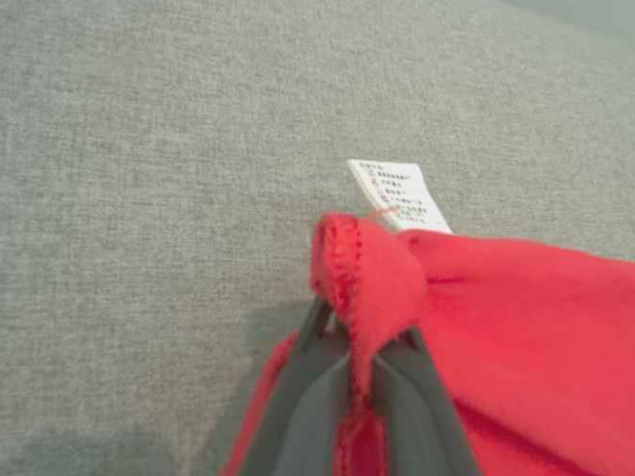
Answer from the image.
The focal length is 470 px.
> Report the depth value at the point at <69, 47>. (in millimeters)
157 millimeters
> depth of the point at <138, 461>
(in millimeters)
114 millimeters
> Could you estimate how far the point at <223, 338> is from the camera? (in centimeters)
13.2 centimeters
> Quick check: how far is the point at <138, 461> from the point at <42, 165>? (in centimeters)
8.7 centimeters
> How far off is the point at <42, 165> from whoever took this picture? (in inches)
5.4 inches
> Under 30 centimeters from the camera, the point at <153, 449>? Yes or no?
yes
